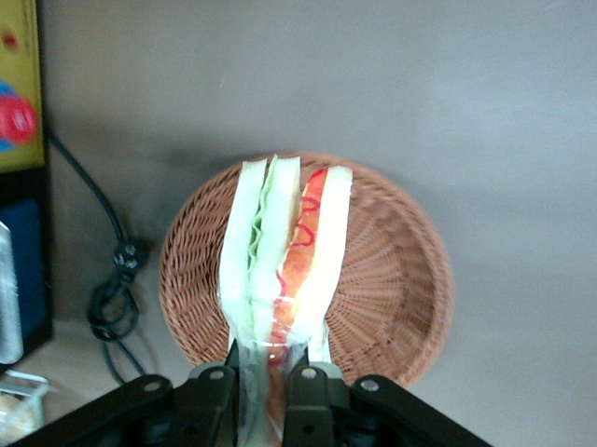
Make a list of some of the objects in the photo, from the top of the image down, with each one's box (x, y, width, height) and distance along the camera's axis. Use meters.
yellow control box: [0, 0, 45, 173]; 0.346 m
black coiled cable: [46, 129, 102, 256]; 0.450 m
brown wicker basket: [160, 153, 292, 233]; 0.398 m

